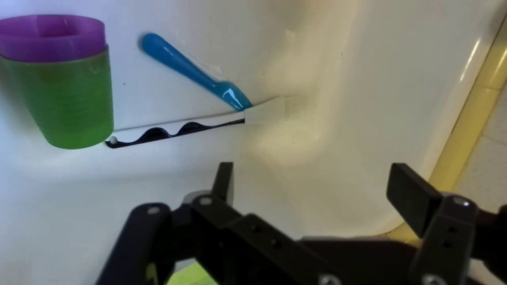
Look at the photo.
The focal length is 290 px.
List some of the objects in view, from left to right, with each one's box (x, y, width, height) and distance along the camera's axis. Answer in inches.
- purple plastic cup: [0, 15, 107, 48]; 8.0 in
- green plastic cup: [0, 49, 114, 100]; 9.2 in
- blue plastic utensil: [141, 33, 111, 78]; 11.9 in

